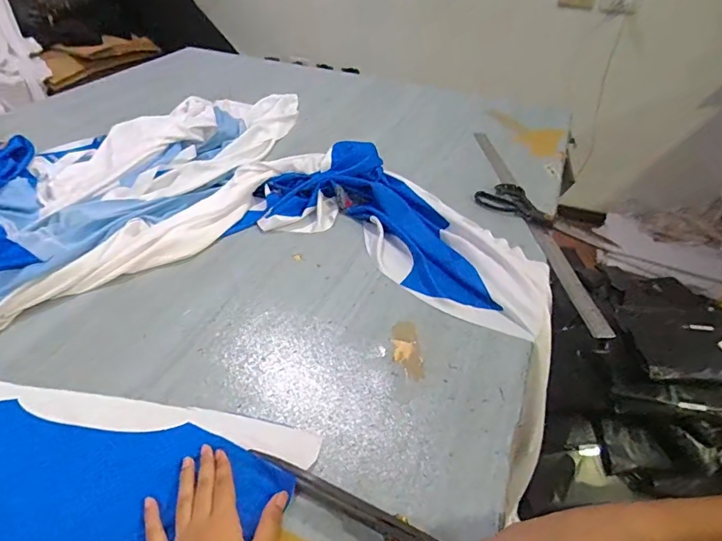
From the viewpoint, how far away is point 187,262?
0.669 m

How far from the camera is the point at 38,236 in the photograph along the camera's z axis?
24.63 inches

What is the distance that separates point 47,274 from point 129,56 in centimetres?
166.1

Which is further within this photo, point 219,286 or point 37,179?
point 37,179

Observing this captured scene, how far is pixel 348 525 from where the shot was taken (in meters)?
0.398

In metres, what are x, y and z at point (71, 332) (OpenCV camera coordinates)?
(-0.350, 0.075, 0.554)

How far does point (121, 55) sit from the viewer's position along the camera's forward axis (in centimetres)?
188.3

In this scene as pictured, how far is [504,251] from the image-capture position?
0.690 m

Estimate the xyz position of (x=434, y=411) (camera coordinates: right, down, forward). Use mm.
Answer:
(79, 150, 488)

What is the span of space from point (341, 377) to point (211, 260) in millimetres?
286

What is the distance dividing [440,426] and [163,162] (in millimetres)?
669

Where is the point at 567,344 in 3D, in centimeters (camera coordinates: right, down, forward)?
(42.3, 15.1, 93.8)

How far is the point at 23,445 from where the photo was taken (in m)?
0.452

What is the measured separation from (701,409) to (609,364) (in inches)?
6.57

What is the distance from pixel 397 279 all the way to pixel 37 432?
17.77 inches

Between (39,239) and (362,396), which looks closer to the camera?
(362,396)

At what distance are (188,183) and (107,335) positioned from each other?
0.341 metres

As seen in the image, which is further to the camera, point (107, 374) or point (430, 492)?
point (107, 374)

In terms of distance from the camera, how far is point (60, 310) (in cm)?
58.2

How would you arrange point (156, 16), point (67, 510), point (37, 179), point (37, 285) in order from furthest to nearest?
point (156, 16), point (37, 179), point (37, 285), point (67, 510)

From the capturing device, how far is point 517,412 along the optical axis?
486 millimetres

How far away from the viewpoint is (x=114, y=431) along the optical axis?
0.465 m

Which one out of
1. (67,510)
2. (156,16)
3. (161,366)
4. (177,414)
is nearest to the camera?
(67,510)
